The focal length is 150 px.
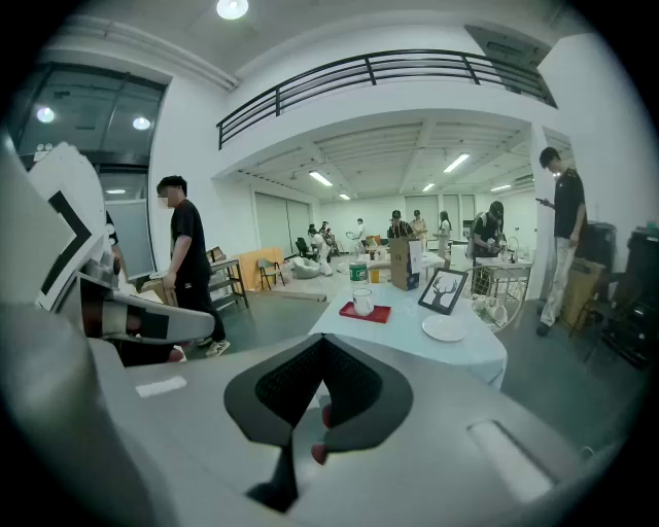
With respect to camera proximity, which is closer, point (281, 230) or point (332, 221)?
point (281, 230)

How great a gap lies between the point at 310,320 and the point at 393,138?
3224 mm

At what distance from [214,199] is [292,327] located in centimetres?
290.0

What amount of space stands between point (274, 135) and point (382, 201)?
419.7 centimetres

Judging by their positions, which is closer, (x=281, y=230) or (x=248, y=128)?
(x=248, y=128)

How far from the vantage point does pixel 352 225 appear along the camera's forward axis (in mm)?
5611

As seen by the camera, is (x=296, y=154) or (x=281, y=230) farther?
(x=281, y=230)

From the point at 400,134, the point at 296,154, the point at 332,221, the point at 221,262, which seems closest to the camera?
the point at 221,262

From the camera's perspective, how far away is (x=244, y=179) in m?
3.221

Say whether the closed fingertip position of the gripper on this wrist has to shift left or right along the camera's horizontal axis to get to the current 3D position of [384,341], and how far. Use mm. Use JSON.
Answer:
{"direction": "right", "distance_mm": 179}

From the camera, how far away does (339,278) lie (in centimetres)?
396.1

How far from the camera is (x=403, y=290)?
2.571ft

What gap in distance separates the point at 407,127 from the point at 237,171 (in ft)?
11.524

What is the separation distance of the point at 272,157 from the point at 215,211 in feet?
5.108

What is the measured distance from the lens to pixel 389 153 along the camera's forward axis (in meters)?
2.817

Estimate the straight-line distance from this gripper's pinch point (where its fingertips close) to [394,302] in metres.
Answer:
0.665

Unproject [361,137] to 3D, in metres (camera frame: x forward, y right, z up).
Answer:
(2.264, 0.584, 2.119)

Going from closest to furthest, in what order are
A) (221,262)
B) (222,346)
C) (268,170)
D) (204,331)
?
(204,331)
(222,346)
(221,262)
(268,170)

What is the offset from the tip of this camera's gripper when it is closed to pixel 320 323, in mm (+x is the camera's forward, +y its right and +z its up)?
(459, -21, -190)

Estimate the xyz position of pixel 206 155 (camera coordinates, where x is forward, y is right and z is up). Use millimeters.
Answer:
(2240, -2376, 2027)

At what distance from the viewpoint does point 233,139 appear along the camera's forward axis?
2261 mm

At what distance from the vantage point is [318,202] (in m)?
5.828

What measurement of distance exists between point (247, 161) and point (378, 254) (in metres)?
2.680

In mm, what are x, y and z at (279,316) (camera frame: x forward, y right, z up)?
(1952, -646, -757)

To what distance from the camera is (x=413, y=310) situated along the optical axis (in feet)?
1.902

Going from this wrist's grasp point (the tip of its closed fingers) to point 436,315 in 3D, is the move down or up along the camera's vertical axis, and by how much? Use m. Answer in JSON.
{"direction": "down", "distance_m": 0.157}

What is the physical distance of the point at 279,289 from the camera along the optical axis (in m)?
3.479
